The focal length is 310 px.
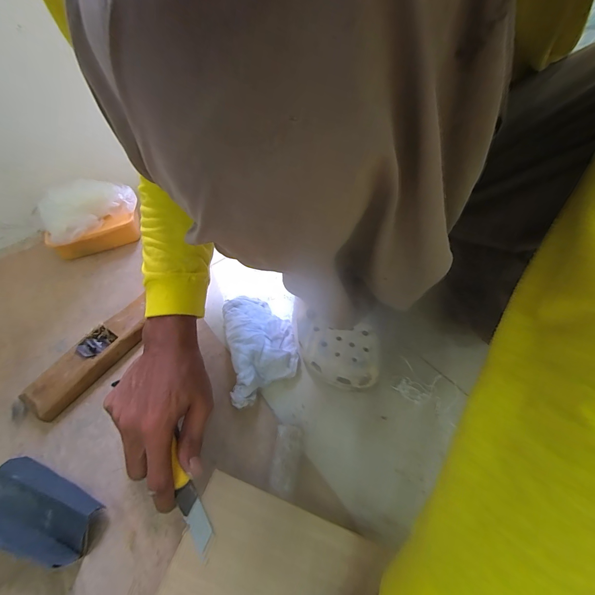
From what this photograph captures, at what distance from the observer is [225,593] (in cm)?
25.7

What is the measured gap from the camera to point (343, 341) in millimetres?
423

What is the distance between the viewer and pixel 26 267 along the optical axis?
568 millimetres

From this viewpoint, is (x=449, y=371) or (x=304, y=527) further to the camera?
(x=449, y=371)

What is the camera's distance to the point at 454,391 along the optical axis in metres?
0.388

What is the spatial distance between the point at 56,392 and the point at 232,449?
0.237 meters

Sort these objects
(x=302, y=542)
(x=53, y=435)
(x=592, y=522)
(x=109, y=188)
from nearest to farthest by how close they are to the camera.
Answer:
(x=592, y=522) < (x=302, y=542) < (x=53, y=435) < (x=109, y=188)

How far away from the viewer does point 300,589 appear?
0.858 ft

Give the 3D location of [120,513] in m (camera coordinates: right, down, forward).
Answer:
(-0.194, 0.235, 0.337)

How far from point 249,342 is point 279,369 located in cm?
5.5

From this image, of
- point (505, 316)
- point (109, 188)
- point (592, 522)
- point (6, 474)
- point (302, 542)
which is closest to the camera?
point (592, 522)

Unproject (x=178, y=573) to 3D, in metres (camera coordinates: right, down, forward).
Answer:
(-0.102, 0.237, 0.264)

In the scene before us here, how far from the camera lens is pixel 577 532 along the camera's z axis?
5.37 inches

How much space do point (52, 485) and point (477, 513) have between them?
0.406 m

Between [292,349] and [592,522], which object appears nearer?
[592,522]

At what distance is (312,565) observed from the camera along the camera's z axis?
0.272m

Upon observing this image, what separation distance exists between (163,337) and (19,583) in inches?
10.64

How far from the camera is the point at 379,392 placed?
1.374ft

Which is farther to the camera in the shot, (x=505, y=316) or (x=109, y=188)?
(x=109, y=188)

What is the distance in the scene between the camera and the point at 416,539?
7.46 inches

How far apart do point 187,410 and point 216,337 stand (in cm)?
17.0

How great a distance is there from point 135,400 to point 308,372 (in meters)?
0.222

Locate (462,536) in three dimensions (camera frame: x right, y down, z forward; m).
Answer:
(0.089, 0.129, 0.167)
